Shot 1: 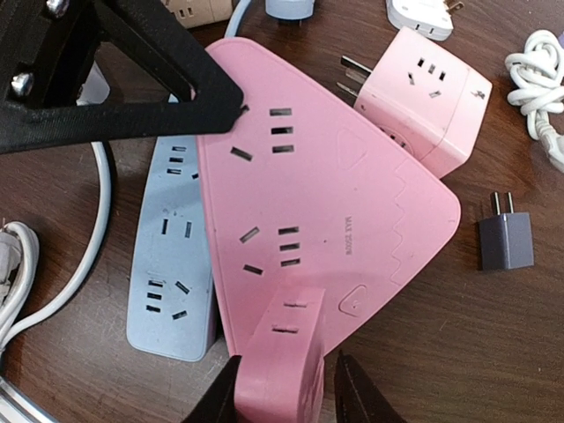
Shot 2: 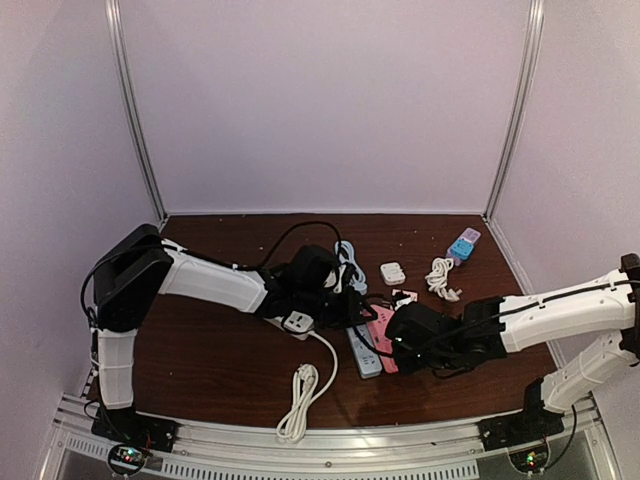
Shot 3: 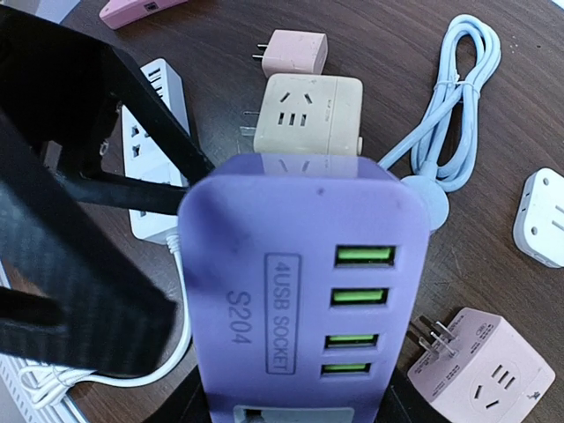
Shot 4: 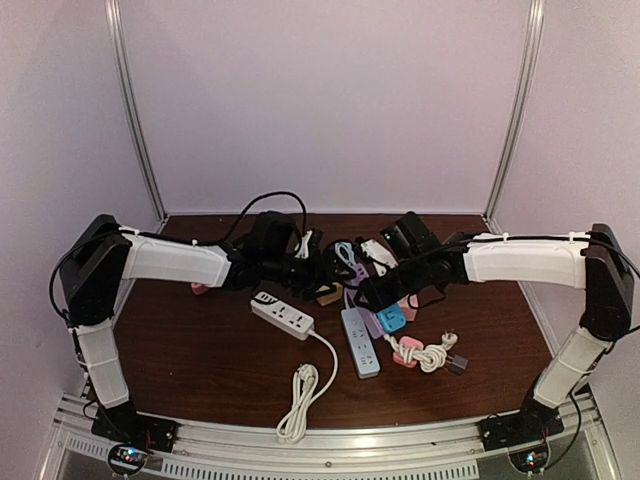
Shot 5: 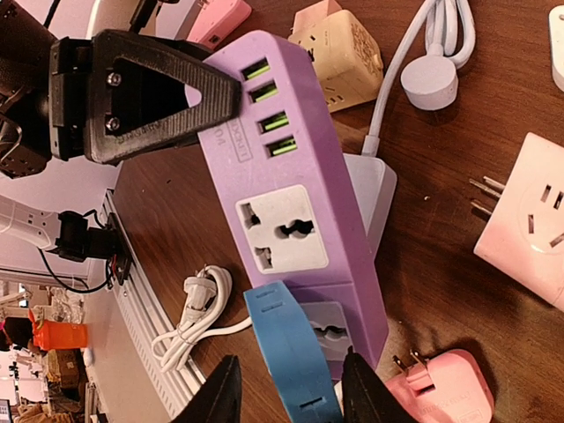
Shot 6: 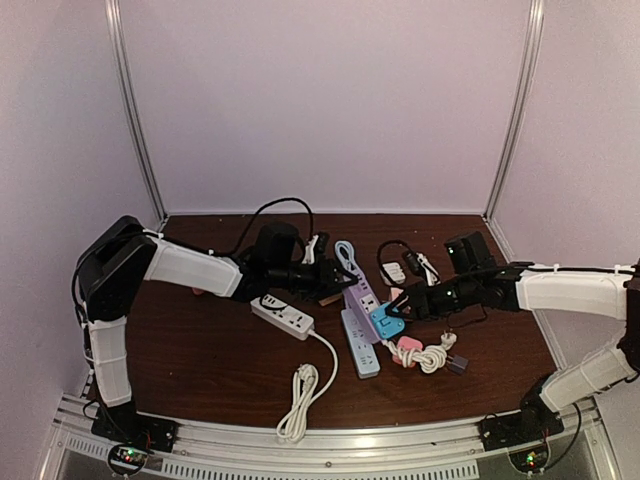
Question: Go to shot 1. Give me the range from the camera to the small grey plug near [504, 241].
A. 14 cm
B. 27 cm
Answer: A. 14 cm

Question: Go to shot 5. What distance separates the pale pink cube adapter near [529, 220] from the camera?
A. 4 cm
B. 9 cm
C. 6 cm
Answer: B. 9 cm

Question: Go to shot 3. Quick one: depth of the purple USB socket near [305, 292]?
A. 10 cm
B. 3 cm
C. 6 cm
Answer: C. 6 cm

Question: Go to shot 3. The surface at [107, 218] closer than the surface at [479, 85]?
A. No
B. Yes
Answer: A. No

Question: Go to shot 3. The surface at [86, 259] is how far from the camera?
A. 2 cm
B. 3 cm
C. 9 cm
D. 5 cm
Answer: B. 3 cm

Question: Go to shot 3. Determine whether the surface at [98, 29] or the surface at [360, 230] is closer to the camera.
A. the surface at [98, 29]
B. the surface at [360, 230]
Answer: B. the surface at [360, 230]

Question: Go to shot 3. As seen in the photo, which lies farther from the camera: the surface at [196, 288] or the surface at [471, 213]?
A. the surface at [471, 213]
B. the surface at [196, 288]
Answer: A. the surface at [471, 213]

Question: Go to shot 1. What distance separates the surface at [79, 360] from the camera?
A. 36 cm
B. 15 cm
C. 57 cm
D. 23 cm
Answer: B. 15 cm

